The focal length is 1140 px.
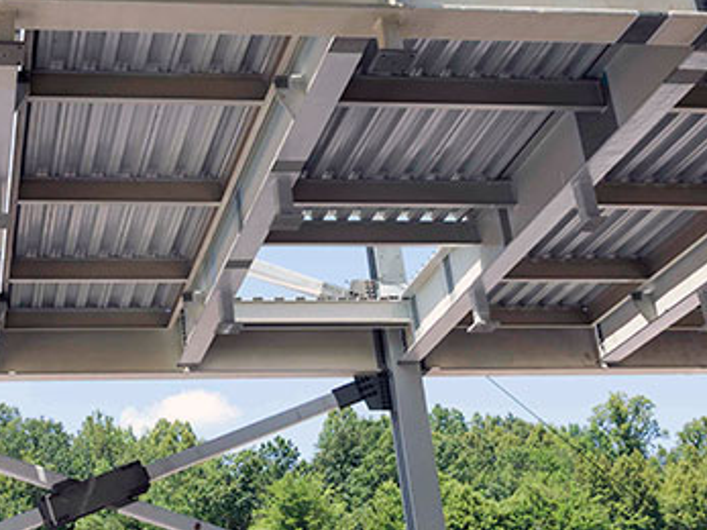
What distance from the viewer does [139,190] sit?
41.5 ft

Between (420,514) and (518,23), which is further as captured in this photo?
(420,514)

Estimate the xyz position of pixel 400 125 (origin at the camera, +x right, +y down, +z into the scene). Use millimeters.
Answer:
(462, -1486, 12314)

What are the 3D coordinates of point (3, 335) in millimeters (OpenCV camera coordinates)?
(-5051, 1050, 16049)

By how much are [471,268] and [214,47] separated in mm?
5808

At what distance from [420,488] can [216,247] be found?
5294mm

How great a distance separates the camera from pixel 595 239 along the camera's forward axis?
16058mm

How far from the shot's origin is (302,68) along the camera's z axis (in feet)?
33.5

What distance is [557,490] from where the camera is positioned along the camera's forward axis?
64.4m

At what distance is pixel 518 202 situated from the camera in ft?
44.7

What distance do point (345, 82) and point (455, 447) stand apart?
2451 inches

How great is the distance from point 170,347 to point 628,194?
662cm

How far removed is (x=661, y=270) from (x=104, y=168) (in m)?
8.19

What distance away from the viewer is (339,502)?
60286mm

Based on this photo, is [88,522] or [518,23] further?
[88,522]

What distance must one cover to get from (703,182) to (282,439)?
54.2 metres

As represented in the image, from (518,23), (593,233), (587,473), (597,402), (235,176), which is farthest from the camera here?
(597,402)

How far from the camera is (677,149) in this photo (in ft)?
44.6

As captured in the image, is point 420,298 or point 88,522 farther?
point 88,522

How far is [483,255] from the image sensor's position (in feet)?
48.3

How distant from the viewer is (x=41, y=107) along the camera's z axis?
11.0m

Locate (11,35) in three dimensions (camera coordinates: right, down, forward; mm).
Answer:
(-2555, -1715, 8177)

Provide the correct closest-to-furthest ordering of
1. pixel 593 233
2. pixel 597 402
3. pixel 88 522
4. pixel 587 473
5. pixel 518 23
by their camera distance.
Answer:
pixel 518 23
pixel 593 233
pixel 88 522
pixel 587 473
pixel 597 402
